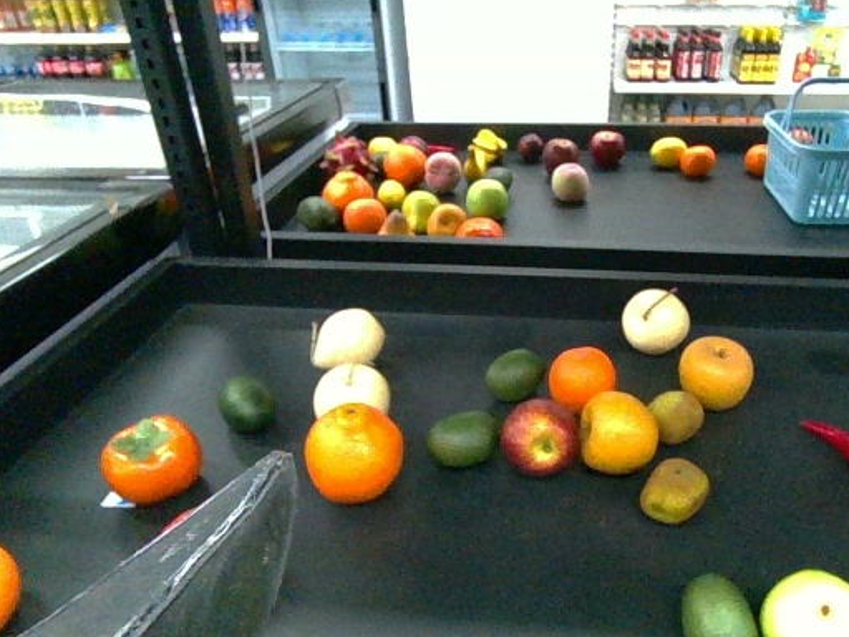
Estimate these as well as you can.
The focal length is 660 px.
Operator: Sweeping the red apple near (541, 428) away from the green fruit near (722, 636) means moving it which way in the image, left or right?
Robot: Left
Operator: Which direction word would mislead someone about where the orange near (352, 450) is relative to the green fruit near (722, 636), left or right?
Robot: Right
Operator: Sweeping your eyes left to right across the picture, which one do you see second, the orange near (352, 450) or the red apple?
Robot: The red apple
